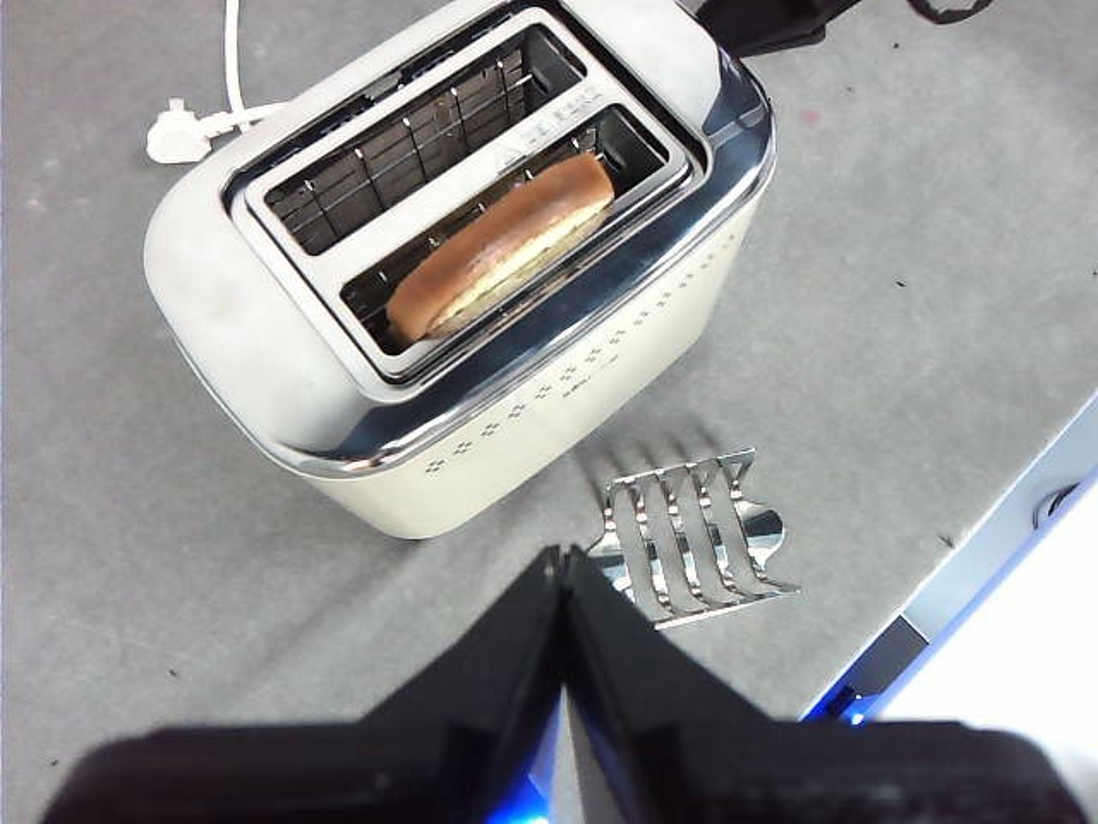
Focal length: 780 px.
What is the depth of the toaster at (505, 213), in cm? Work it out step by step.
Physical size ≈ 24.3 cm
Edges: (234, 418), (722, 51)
Apparent size = √((722 − 234)² + (418 − 51)²) = 611 px
Depth = focal length × physical size ÷ apparent size = 780 × 24.3 ÷ 611 = 31.0 cm
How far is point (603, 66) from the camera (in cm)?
32.5
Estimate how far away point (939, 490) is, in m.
0.454
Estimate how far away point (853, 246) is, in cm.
50.3
